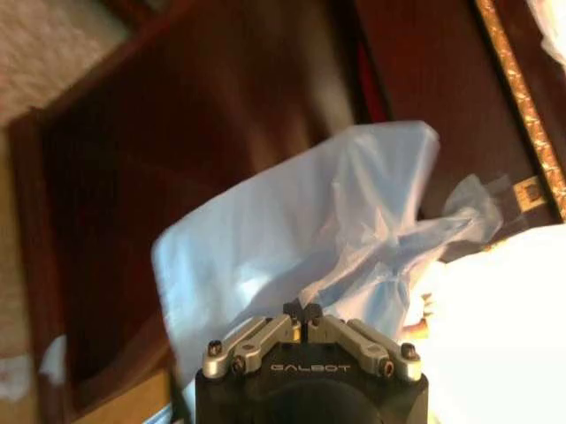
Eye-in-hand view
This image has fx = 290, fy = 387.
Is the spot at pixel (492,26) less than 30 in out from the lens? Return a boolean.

True

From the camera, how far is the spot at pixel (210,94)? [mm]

The depth is 540 mm.

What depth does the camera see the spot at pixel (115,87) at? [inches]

About 20.9 in from the camera.

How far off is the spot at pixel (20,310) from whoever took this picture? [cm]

Roughly 50.2 cm from the viewpoint.

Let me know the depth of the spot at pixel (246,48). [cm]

Roughly 51.4 cm.

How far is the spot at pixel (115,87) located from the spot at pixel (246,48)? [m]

Just about 0.250 m.

